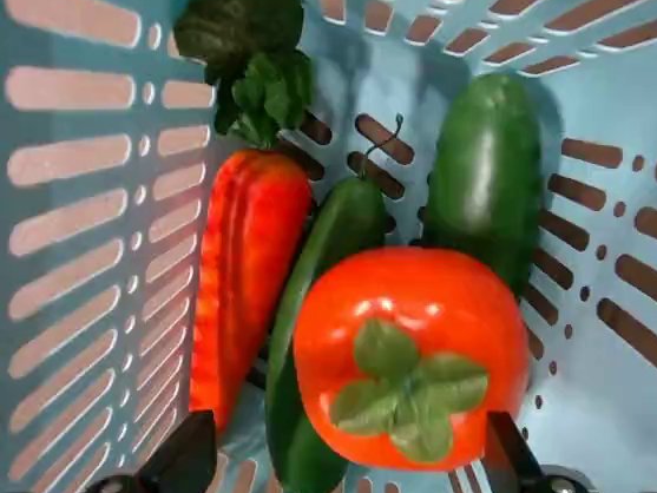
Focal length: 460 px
(1) State the gripper-frame displacement from the fingertips to the tomato at pixel (478, 313).
Solution: right: 4.3 cm, then up: 3.4 cm, then forward: 0.6 cm
(2) I want to touch the slender green vegetable at pixel (309, 444). How should I move, in my own frame?
Solution: left: 2.3 cm, then down: 3.5 cm, then forward: 4.4 cm
